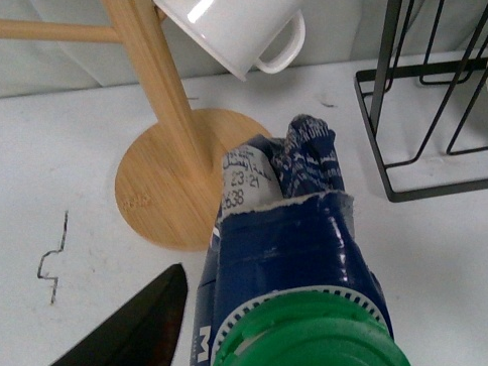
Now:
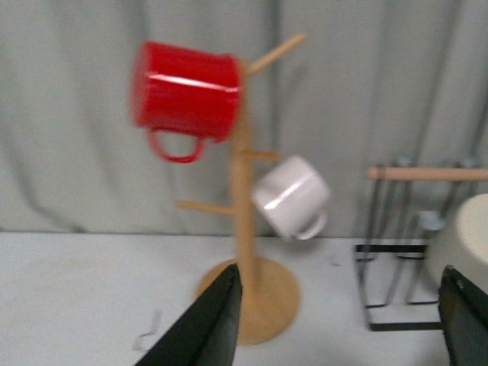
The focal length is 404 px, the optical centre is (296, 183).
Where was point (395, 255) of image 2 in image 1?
[417, 82]
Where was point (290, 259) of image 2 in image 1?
[259, 106]
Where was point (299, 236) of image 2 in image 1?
[265, 66]
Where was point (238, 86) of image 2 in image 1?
out of view
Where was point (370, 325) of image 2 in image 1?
[391, 194]
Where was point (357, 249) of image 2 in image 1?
[360, 78]
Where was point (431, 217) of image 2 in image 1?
out of view
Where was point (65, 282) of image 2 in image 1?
out of view
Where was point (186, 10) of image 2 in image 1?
out of view
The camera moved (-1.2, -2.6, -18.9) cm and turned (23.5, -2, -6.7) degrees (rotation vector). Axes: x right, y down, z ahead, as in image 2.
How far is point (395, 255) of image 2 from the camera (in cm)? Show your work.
Same point in image 1: (417, 82)
Lens distortion: small
With the camera's turn undone = (417, 82) rotated by (-23.5, 2, 6.7) degrees = (433, 266)
Shift in x = 433 - 395 = 38 px
Pixels from centre = 433 - 296 = 137 px
Depth = (focal length * move right - pixels from centre * move ahead) / shift = (404 * (-1.2) - 137 * (-18.9)) / 38 = (-484.8 - (-2589.3)) / 38 = 2104.5 / 38 = 55.4 cm
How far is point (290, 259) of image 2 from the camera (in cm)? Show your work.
Same point in image 1: (259, 106)
Lens distortion: small
With the camera's turn undone = (259, 106) rotated by (-23.5, 2, 6.7) degrees = (273, 271)
Shift in x = 273 - 290 = -17 px
Pixels from centre = 273 - 296 = -23 px
Depth = (focal length * move right - pixels from centre * move ahead) / shift = (404 * (-1.2) - (-23) * (-18.9)) / (-17) = (-484.8 - 434.7) / (-17) = -919.5 / (-17) = 54.1 cm
